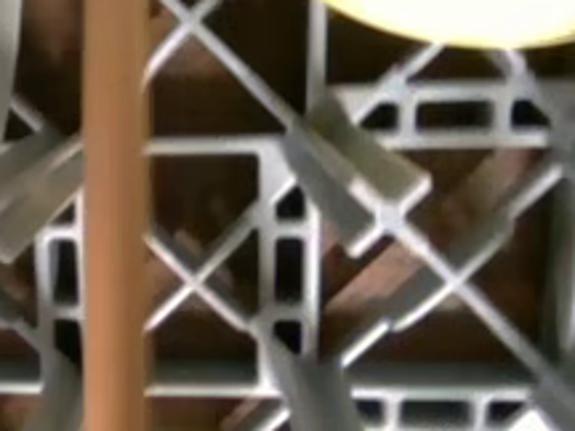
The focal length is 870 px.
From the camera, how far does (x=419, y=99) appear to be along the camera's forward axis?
7.34 inches

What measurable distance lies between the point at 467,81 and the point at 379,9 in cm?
5.0

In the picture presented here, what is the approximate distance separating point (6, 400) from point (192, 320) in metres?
0.051

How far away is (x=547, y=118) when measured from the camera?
19.3 cm

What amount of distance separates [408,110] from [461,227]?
2.9cm

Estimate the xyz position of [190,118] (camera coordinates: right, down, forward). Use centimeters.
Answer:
(-2.2, -2.1, 19.0)

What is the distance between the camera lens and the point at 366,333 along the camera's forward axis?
0.196 meters

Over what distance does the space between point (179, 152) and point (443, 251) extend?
0.060 meters

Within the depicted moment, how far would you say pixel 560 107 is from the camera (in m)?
0.190

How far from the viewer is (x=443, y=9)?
0.456ft

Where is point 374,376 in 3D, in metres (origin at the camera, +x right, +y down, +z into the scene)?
(0.018, 0.036, 0.198)

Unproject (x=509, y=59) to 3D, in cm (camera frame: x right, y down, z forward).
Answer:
(4.2, -3.0, 18.5)

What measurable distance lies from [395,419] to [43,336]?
8.1cm

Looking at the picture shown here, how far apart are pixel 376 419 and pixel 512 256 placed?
0.046 metres

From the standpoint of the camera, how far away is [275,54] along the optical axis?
18.7 centimetres

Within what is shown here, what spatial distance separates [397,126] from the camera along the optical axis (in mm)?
190

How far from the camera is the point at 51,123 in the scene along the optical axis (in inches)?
7.21

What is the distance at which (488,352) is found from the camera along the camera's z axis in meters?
0.204
